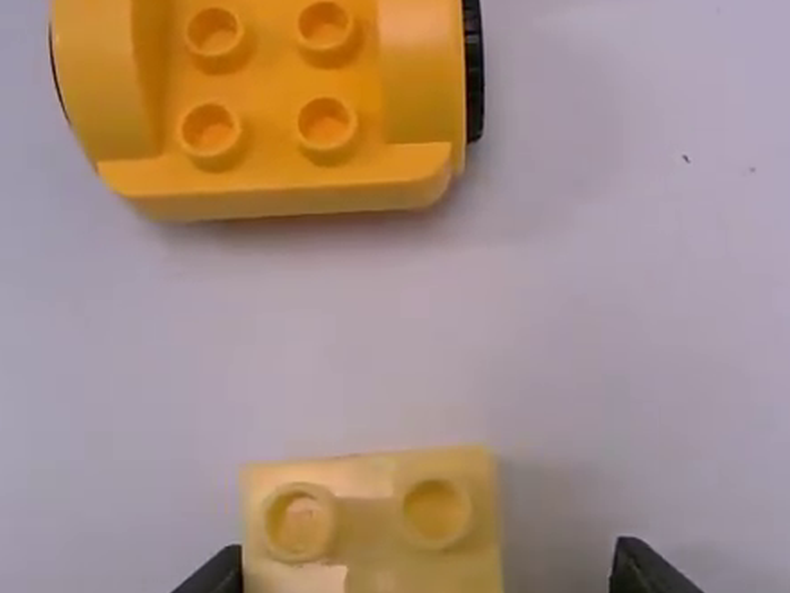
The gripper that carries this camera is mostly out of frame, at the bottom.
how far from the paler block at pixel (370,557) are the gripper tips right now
1.5 cm
